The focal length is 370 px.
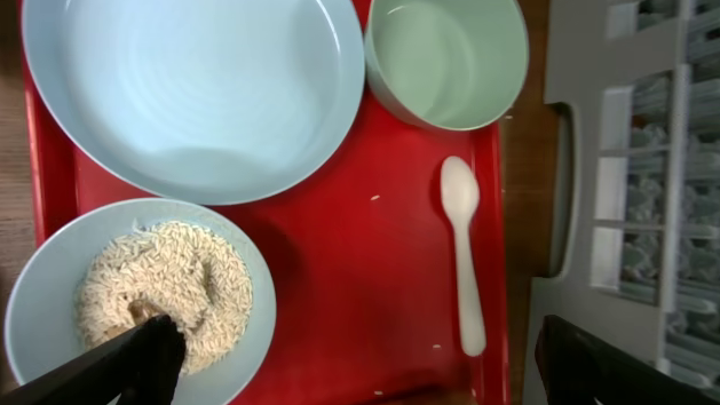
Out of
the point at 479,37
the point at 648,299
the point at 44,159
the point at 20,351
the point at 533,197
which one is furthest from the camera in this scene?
the point at 533,197

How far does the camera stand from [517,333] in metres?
0.319

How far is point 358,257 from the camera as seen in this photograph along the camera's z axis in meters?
0.268

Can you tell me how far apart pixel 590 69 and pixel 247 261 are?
29.0 centimetres

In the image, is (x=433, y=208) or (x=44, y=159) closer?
(x=44, y=159)

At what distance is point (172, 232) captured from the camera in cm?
22.1

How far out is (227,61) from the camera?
237mm

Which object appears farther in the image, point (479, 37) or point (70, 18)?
point (479, 37)

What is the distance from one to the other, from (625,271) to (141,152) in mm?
329

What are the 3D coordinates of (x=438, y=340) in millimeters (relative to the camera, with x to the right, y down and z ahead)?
(62, 108, 289)

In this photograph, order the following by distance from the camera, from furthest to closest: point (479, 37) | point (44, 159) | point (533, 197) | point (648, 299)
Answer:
point (533, 197), point (479, 37), point (648, 299), point (44, 159)

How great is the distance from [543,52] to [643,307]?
220 millimetres

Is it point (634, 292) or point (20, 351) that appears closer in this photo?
point (20, 351)

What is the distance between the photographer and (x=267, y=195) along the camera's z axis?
22.5 cm

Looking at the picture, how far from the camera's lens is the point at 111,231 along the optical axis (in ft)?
0.669

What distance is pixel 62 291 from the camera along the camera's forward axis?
0.633 feet

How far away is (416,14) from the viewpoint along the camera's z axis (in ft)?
0.906

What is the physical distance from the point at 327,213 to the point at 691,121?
0.249 metres

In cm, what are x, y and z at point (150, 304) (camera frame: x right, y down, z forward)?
(-11.7, 5.7, 20.6)

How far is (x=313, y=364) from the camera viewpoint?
25.7cm

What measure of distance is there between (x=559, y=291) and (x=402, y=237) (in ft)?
0.455

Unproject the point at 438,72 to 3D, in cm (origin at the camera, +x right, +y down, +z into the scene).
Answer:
(6.1, -10.1, 28.7)

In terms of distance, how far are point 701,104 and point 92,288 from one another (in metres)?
0.390
